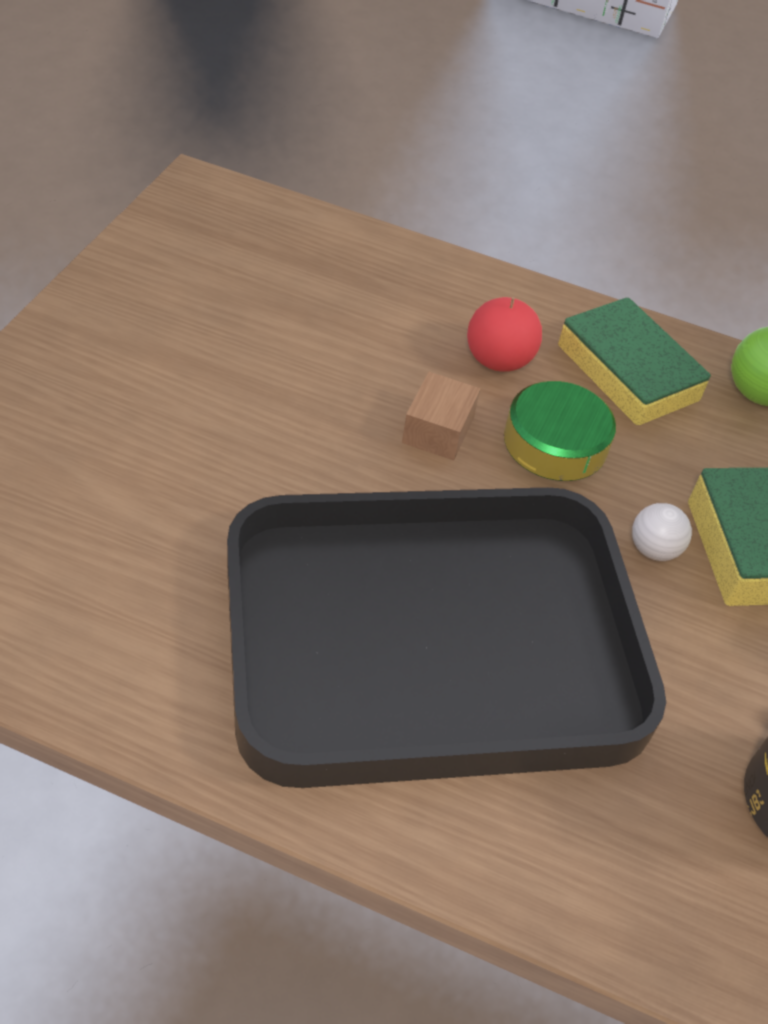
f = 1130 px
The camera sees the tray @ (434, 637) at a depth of 78.2 centimetres.
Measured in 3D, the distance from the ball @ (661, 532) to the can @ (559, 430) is 11.8 centimetres.
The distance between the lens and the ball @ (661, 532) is 82.0 centimetres.
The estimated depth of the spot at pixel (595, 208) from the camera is 240.5 centimetres.
